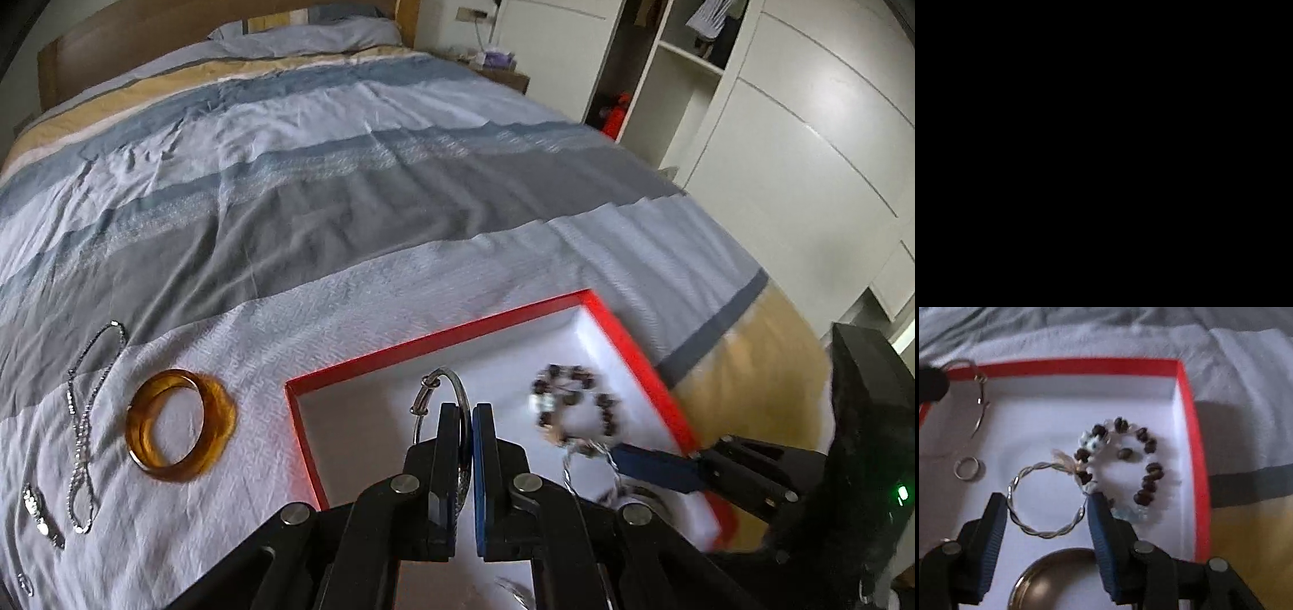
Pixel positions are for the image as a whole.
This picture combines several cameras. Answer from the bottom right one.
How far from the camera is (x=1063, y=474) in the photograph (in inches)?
6.78

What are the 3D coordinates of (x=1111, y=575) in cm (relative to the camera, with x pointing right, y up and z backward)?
(0.3, -3.9, -8.0)

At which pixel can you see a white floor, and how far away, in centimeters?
(1044, 425), 19.2 centimeters

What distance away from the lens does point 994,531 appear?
0.297 ft

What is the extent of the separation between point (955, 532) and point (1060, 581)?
0.080 meters

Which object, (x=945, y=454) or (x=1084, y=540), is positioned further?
(x=945, y=454)

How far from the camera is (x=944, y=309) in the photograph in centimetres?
34.3

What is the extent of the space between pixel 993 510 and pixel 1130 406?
13.4 cm

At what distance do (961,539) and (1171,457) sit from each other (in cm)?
13.9

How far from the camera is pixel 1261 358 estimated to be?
229 mm

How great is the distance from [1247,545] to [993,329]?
348 mm

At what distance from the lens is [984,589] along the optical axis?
6.9 cm

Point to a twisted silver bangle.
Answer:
[1047,498]

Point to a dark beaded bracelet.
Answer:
(1129, 460)

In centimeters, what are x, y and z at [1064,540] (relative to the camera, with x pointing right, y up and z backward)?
(-2.3, -5.0, -15.0)

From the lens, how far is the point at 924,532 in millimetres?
149

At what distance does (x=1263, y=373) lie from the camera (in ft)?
0.708

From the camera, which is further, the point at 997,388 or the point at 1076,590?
the point at 997,388

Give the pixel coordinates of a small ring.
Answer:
[968,469]

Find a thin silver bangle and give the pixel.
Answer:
(945, 424)

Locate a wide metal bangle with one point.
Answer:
(1072, 609)

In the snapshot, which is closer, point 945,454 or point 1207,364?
point 945,454

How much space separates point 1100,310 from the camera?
0.283m
